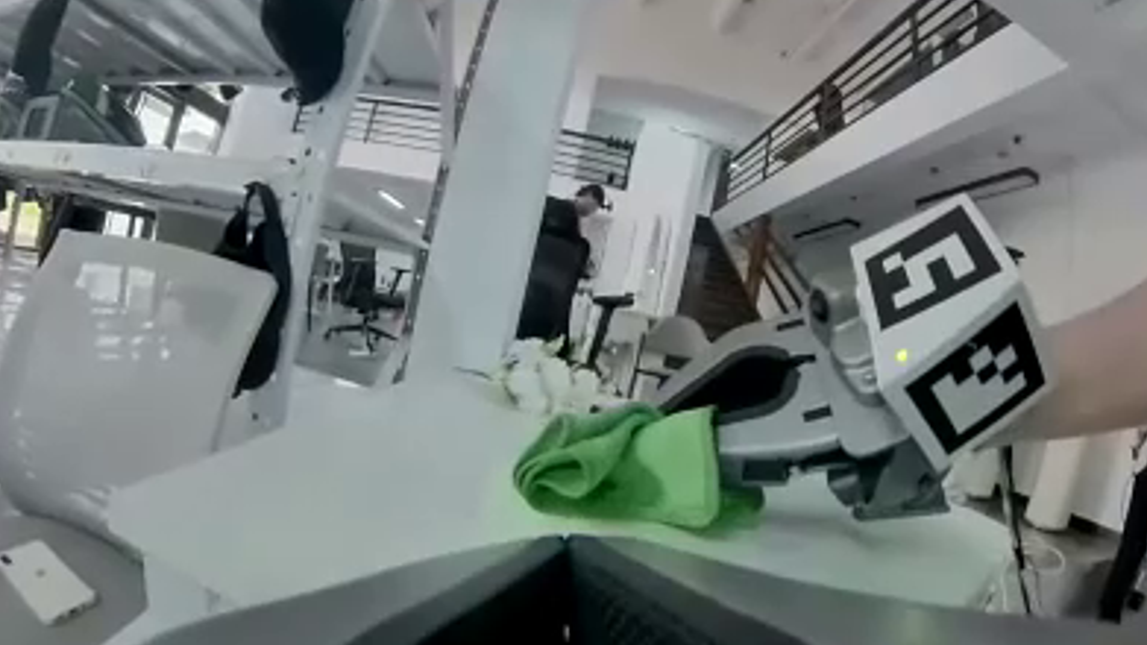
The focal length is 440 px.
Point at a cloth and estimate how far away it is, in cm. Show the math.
Position in the image: (635, 467)
Edges: (522, 456), (720, 472)
Span in pixels = sqrt((720 - 522)^2 + (472 - 456)^2) = 199 px
Real span: about 10.0 cm
Distance = focal length * real span / span in pixels = 440 * 10.0 / 199 = 22.1 cm
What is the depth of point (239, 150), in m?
4.81
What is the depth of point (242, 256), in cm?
49.8
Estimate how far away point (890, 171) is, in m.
3.23
